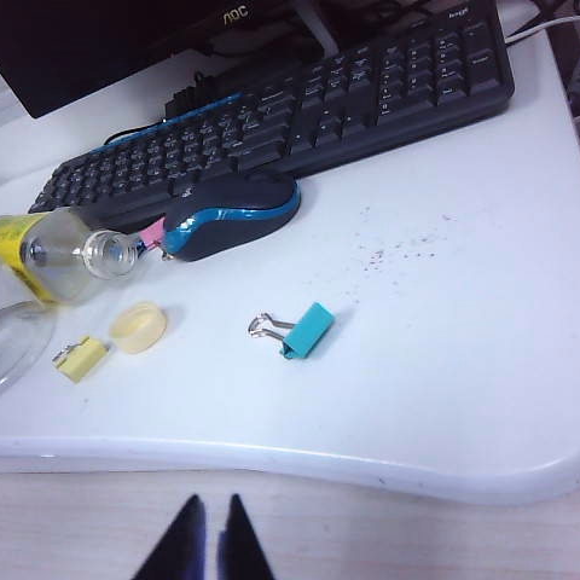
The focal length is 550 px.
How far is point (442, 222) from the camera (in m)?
0.278
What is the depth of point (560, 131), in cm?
29.3
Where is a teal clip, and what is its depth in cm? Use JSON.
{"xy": [307, 331], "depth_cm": 24.5}
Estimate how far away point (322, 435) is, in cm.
21.3
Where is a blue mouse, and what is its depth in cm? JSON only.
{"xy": [230, 210], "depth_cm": 34.0}
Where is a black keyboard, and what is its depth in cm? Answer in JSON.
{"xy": [410, 85], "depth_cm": 36.3}
